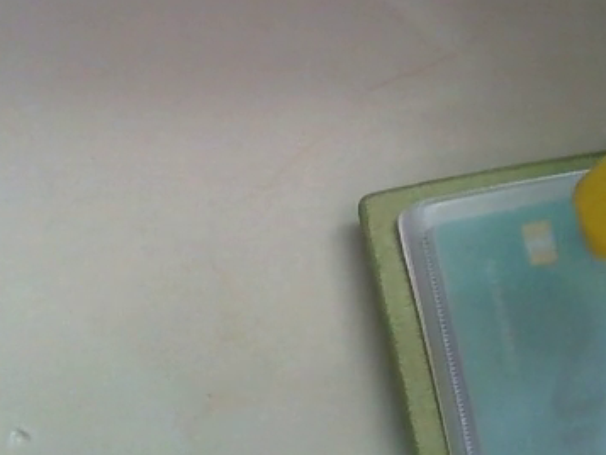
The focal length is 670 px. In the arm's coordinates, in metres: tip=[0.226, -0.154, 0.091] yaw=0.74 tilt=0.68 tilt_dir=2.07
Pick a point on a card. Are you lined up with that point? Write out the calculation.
Card: at (549, 401)
Where the gripper would land if lowered vertically: (255, 365)
Error right in the image ≈ 0.070 m
Error up in the image ≈ -0.009 m
Image right, in the arm's axes = (cos(yaw), sin(yaw)) = (cos(0.74), sin(0.74)) = (0.738, 0.674)
Image up, in the arm's axes = (-sin(yaw), cos(yaw)) = (-0.674, 0.738)
Move = error right × image right + error up × image up = 0.070 × (0.738, 0.674) + (-0.009) × (-0.674, 0.738) = (0.058, 0.041) m
New position = tip + move = (0.226, -0.154) + (0.058, 0.041) = (0.284, -0.113) m
Length of the move = √(0.058² + 0.041²) = 0.071 m
Lined up (within 0.02 m)? 0.071 ≥ 0.02, so no
